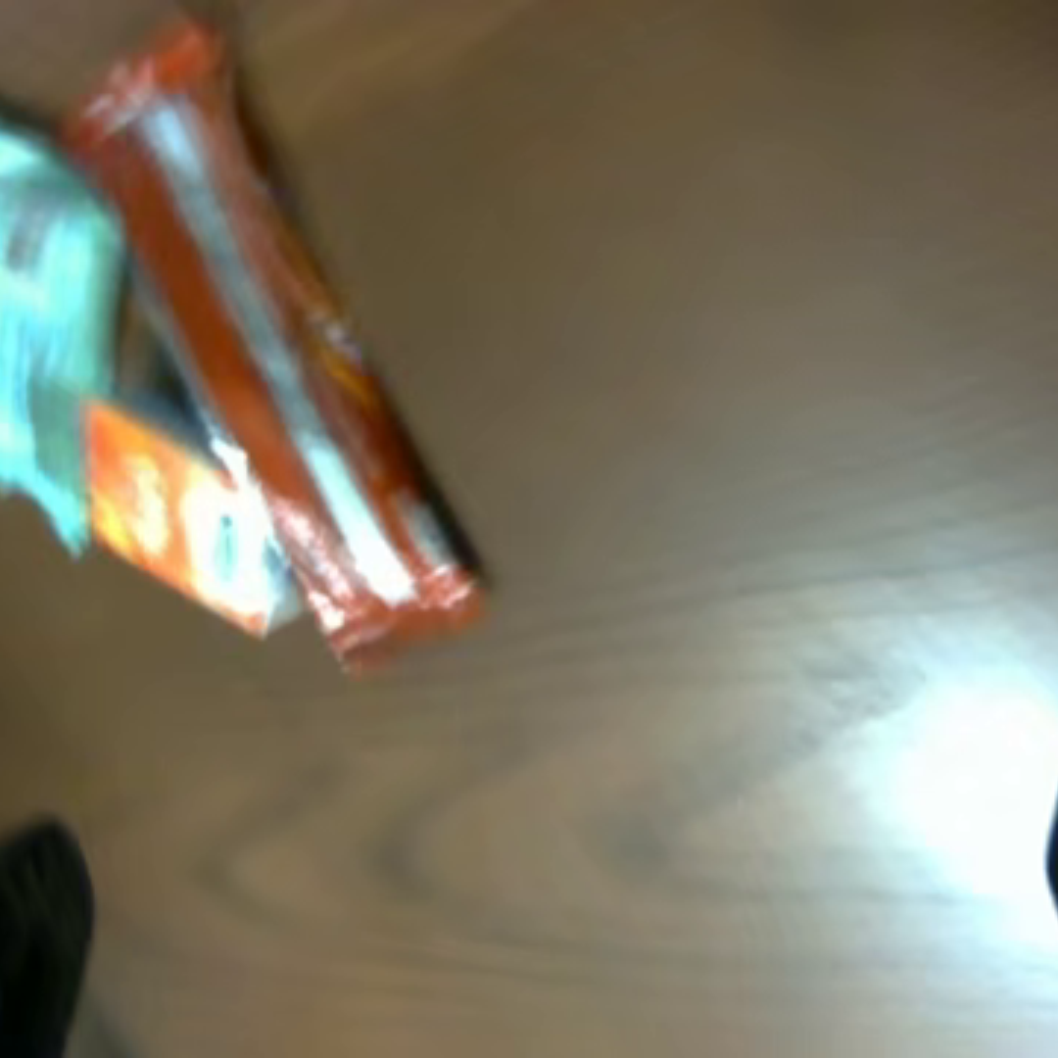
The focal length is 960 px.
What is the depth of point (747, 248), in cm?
21.5
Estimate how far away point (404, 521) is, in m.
0.269
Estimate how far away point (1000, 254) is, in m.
0.194
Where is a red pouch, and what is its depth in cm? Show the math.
Position in the image: (160, 145)
Edges: (129, 62), (405, 640)
Size in the image = sqrt((405 - 129)^2 + (640 - 62)^2) = 641 px
Physical size ≈ 18.7 cm
Depth = focal length * physical size / size in the image = 960 * 18.7 / 641 = 28.0 cm
